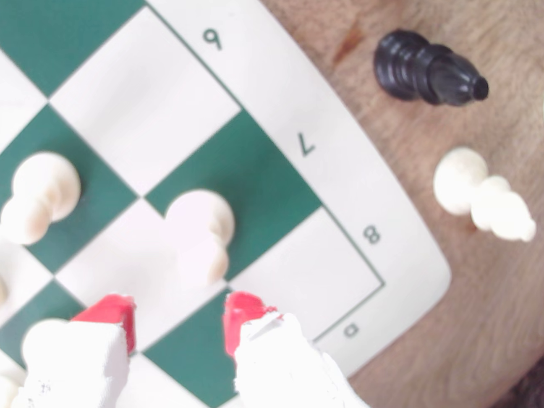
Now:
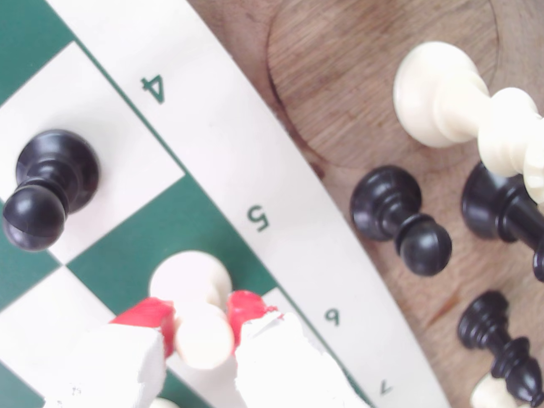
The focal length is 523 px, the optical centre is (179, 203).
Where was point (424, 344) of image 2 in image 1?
[338, 90]
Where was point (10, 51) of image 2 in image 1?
out of view
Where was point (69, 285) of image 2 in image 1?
out of view
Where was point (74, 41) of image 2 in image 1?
out of view
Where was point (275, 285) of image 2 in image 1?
[143, 6]
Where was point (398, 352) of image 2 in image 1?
[305, 93]
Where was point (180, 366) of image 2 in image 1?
[66, 107]
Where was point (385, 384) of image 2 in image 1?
[304, 140]
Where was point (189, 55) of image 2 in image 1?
out of view
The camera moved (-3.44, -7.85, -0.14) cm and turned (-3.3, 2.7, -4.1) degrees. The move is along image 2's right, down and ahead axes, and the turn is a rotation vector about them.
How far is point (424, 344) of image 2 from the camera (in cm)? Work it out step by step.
Match in image 1: (338, 90)
Lens distortion: too large to triangulate
Estimated depth ≈ 13.5 cm
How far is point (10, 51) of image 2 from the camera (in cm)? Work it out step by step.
Match in image 1: out of view, so can't triangulate
Estimated depth ≈ 9.9 cm
